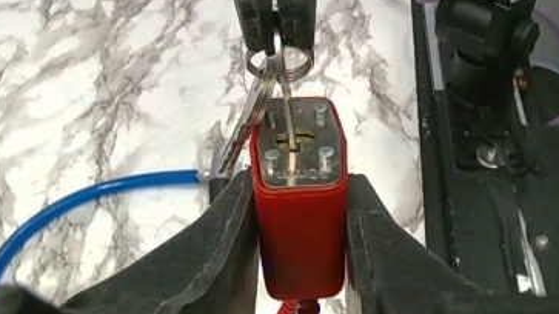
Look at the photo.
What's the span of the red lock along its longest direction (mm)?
43
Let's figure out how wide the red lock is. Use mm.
17
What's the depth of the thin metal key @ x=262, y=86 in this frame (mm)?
117
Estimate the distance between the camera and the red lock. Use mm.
115
